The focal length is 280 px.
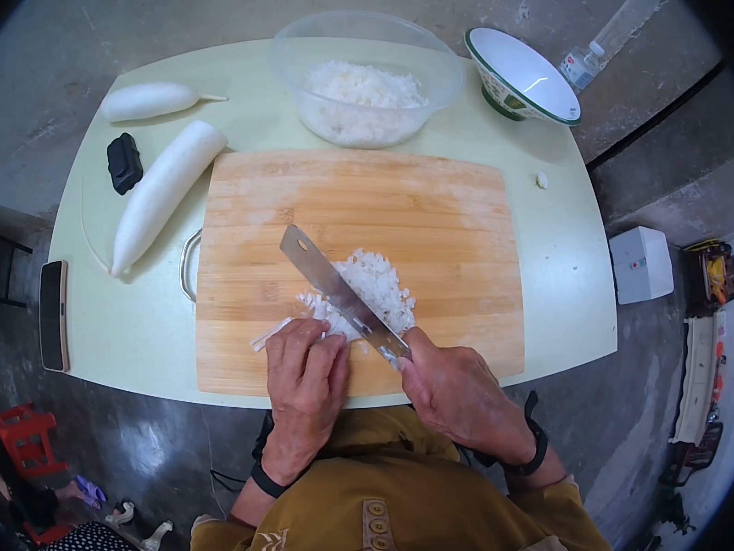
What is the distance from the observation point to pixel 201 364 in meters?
0.249

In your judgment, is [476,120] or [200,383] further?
[476,120]

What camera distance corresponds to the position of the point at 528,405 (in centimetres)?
24.2

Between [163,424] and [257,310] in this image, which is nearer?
[257,310]

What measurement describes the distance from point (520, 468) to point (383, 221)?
288 millimetres

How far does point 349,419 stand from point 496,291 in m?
0.266

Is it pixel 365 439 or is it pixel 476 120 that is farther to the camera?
pixel 476 120

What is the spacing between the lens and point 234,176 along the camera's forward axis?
287mm

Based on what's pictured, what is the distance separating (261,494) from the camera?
216mm

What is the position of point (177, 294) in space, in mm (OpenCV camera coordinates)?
(-215, 22, 269)

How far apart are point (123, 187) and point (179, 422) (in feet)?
3.128

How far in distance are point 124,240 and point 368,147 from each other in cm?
31.4

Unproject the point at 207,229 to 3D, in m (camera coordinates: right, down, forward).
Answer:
(-0.175, -0.051, 0.272)

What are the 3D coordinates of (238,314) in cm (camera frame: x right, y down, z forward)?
(-13.0, 4.0, 26.4)

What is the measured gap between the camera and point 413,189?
31.7 centimetres

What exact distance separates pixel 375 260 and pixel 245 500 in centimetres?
31.0

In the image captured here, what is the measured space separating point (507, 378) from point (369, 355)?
0.582 ft

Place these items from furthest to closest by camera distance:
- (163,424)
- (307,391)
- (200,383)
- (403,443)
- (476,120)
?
(163,424) > (476,120) > (403,443) > (200,383) > (307,391)

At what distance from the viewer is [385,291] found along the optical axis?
0.275 m

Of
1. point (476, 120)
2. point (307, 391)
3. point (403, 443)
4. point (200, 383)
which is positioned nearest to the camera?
point (307, 391)

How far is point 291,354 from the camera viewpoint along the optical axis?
21.4cm

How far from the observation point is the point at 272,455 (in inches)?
8.94

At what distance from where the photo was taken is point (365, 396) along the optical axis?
268 mm
